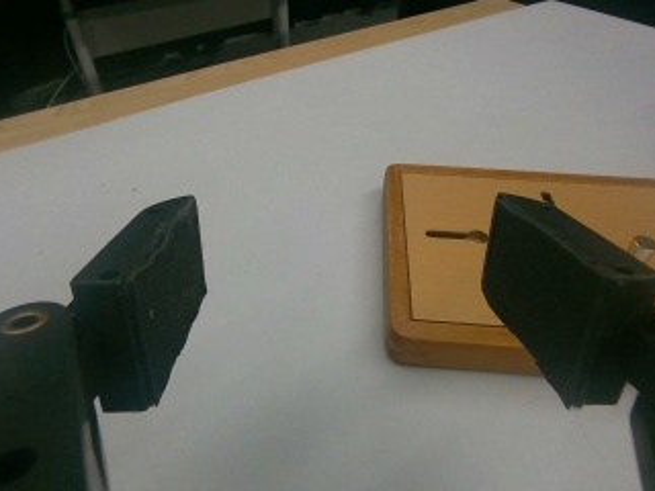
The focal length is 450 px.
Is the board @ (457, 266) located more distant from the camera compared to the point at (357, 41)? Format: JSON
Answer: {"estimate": false}
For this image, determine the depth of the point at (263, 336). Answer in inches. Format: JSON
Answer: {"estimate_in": 7.7}
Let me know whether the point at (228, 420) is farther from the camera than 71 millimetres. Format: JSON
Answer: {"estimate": true}
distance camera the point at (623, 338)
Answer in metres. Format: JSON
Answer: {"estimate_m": 0.077}
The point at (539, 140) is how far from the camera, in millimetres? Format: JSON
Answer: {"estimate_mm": 325}
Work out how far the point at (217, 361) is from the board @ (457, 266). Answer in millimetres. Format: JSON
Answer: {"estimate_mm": 113}
